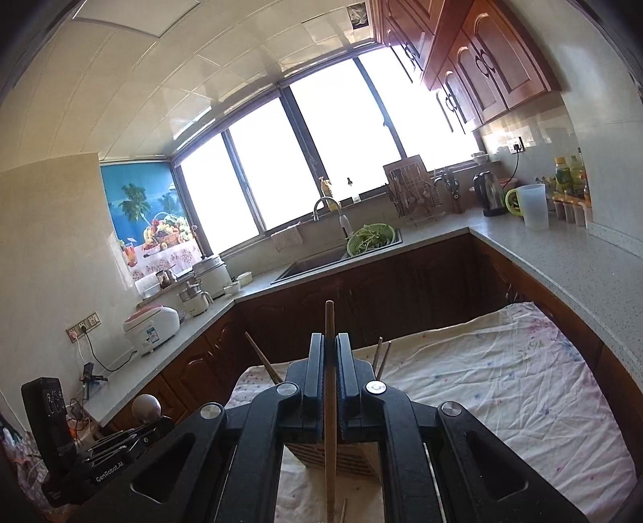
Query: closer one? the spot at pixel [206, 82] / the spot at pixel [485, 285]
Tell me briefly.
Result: The spot at pixel [485, 285].
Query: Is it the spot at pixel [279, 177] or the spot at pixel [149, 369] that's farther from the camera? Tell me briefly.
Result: The spot at pixel [279, 177] is farther.
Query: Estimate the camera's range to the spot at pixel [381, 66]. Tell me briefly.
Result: 141.3 cm, roughly.
